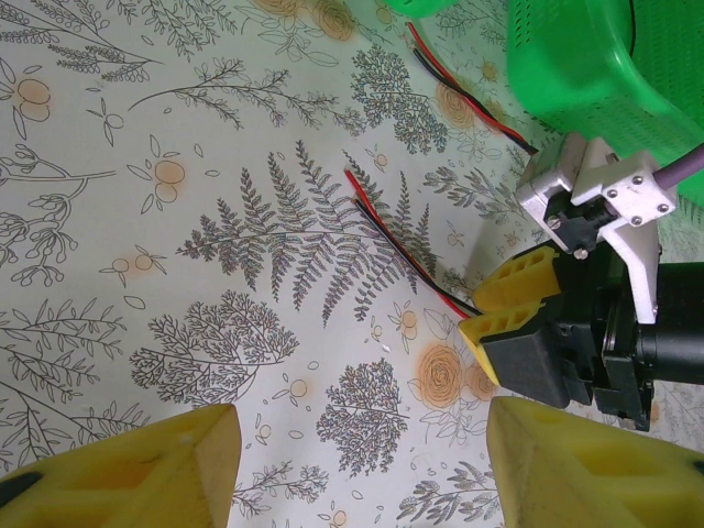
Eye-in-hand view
Next, the distance between point (298, 453) and the green basket at (572, 66). approximately 11.7 in
So how far away from us is the green basket at (572, 66) in this picture? approximately 11.3 in
Camera-to-point (278, 84) range? approximately 9.2 in
closest to cam between point (298, 453) and point (164, 446)? point (164, 446)
From where this photo was taken, how far away is point (405, 235)? approximately 10.6 in
Point (292, 29) — depth? approximately 9.5 in
distance camera point (567, 78) approximately 11.7 in
How far is point (367, 150) from me, looking through this camera? approximately 10.3 in
